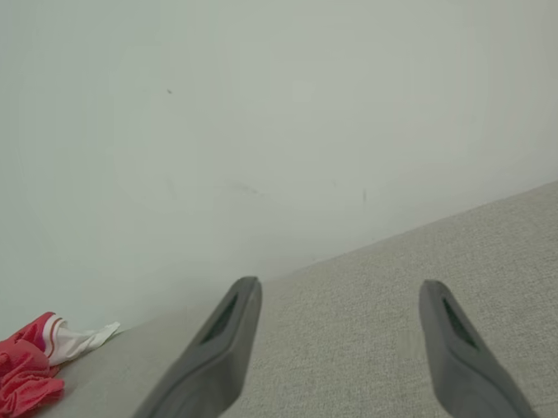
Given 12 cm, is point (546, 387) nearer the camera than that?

no

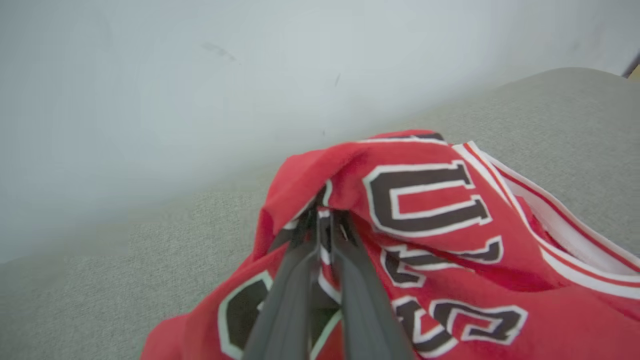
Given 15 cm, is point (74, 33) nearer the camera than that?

no

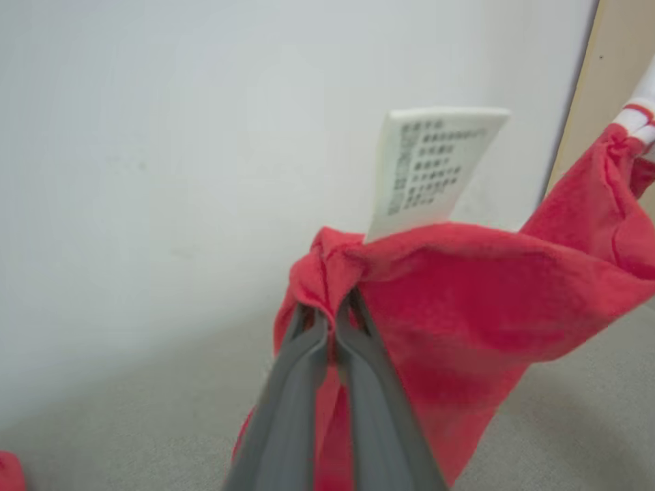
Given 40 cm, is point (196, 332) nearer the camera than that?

no

